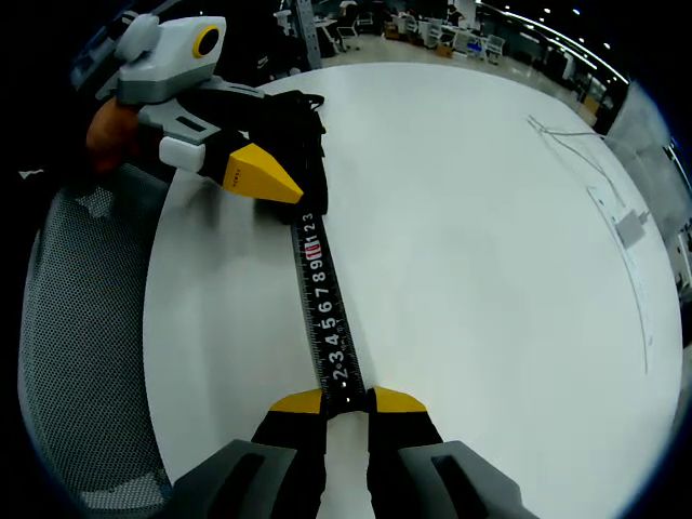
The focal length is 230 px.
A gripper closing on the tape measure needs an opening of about 0.021 meters.
